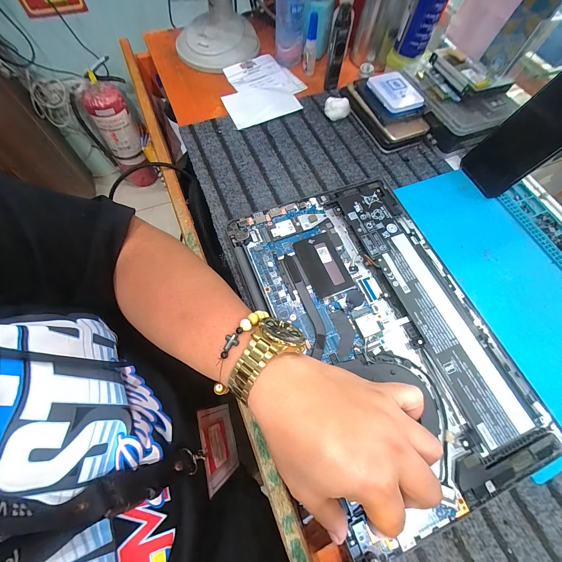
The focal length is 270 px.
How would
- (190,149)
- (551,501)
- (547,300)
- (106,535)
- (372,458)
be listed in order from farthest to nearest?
(190,149)
(547,300)
(551,501)
(106,535)
(372,458)

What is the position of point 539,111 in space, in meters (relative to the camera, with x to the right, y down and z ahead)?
(0.317, -0.207, 0.328)

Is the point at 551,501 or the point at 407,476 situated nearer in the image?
the point at 407,476

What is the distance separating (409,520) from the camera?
0.23 meters

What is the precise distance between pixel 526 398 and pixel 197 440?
14.26 inches

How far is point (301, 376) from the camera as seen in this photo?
201mm

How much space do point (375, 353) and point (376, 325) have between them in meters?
0.03

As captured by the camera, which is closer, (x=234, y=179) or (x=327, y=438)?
(x=327, y=438)

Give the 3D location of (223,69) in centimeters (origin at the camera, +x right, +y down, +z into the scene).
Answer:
(-10.4, -38.4, 48.6)

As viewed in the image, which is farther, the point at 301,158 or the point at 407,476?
the point at 301,158

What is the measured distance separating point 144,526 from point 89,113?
1308mm

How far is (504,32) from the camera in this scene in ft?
1.11

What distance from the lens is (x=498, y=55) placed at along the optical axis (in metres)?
0.35

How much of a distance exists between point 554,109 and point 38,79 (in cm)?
143.3

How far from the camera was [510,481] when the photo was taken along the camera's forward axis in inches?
9.34

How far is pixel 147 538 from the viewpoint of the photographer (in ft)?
0.80

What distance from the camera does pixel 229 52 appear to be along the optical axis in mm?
474

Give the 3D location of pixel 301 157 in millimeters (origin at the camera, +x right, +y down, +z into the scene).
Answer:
(32, -188, 407)

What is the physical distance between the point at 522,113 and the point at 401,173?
150 millimetres

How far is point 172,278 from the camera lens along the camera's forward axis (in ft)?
0.84

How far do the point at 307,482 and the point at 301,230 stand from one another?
9.99 inches

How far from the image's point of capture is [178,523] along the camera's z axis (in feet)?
0.89

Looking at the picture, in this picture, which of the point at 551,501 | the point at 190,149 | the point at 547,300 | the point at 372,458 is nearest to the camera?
the point at 372,458
